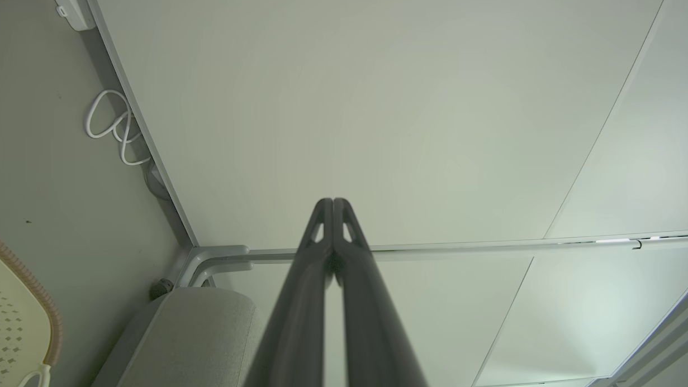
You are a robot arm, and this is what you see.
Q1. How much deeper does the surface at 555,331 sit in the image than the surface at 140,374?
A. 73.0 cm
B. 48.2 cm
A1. A

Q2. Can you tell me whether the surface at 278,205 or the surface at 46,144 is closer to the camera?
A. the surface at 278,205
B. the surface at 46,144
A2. B

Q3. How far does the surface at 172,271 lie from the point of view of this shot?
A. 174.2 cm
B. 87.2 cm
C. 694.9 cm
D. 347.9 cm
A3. B

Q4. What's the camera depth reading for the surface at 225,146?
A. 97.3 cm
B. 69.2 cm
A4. B

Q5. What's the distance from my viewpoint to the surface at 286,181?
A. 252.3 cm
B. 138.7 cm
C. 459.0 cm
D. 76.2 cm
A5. D

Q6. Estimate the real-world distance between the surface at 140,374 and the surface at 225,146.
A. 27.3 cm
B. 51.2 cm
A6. B

